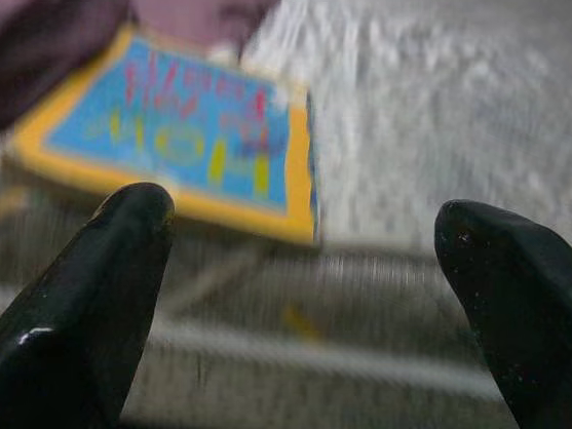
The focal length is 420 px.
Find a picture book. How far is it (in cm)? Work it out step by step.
Pixel: (175, 131)
Edges: (52, 94), (312, 160)
Size in the image = √((312 − 52)² + (160 − 94)²) = 268 px
True size ≈ 16.6 cm
Distance from the camera = focal length × true size ÷ size in the image = 420 × 16.6 ÷ 268 = 26.0 cm
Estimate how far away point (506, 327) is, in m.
0.073
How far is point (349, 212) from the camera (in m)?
0.262
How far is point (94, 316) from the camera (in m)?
0.060
